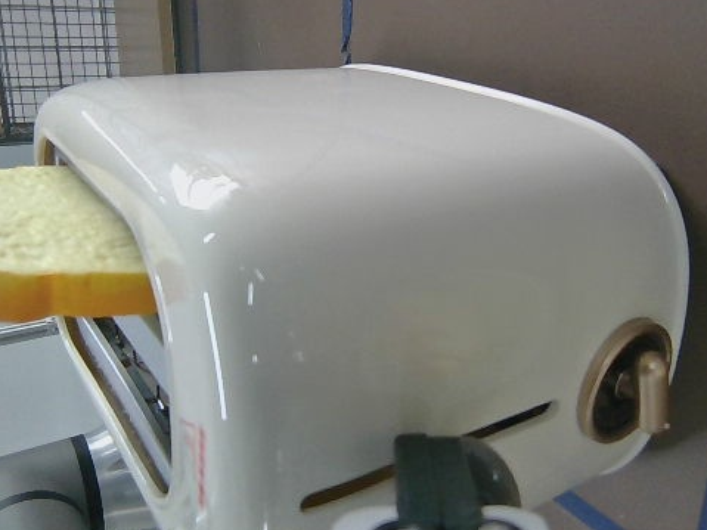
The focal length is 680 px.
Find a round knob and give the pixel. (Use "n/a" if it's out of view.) (x=626, y=387)
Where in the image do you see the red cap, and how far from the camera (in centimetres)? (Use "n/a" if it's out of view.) n/a
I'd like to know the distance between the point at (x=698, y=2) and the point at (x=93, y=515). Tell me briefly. Best guess: 72.9 cm.
